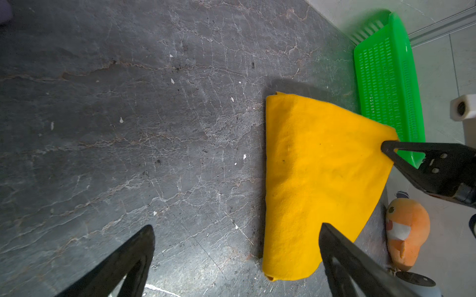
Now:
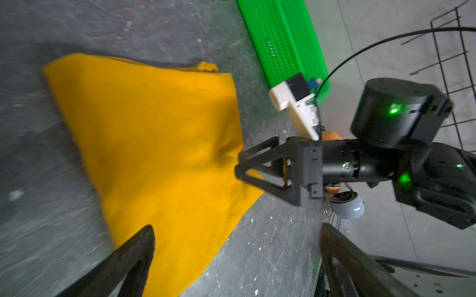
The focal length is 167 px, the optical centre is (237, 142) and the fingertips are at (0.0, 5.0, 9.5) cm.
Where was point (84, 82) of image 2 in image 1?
[291, 111]
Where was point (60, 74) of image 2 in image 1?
[279, 103]
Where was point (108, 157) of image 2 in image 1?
[288, 161]
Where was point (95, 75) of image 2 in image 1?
[298, 108]
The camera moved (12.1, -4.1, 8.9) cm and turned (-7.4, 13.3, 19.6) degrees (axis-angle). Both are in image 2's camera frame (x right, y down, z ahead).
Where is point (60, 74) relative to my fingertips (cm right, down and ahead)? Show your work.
Same point in image 1: (279, 103)
Lens distortion: small
With the camera's turn undone = (279, 103) rotated by (7.4, -13.3, -19.6) degrees = (222, 75)
Parallax in x = 222 - 60 = 162 px
Pixels from centre = 222 - 237 = -15 px
Depth = (focal length · move right - pixels from centre · move ahead) / parallax = (167 · 12.1 - (-15) · 8.9) / 162 = (2020.7 - (-133.5)) / 162 = 2154.2 / 162 = 13.3 cm
Right of the camera ≈ -14.2 cm
Down from the camera ≈ -5.0 cm
From the fingertips = (right, down, depth) - fingertips = (-14.2, -5.0, 13.3) - (0.0, 5.0, 9.5) = (-14.2, -10.0, 3.8) cm
Between the fingers? no
